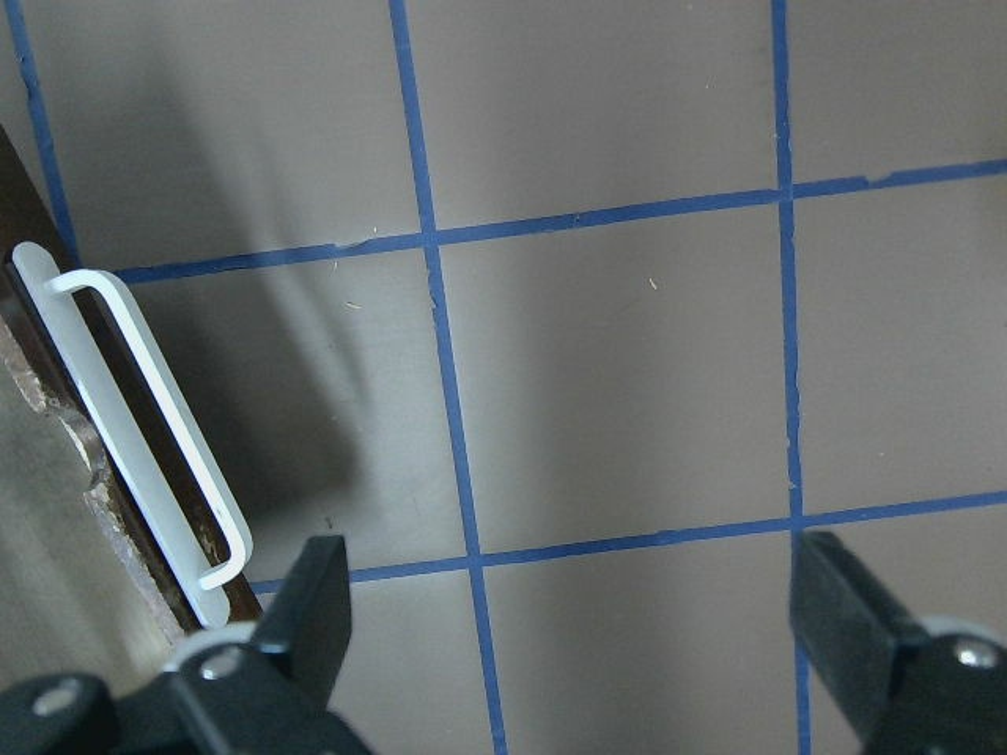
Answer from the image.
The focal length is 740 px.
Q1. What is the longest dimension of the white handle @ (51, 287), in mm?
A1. Maybe 163 millimetres.

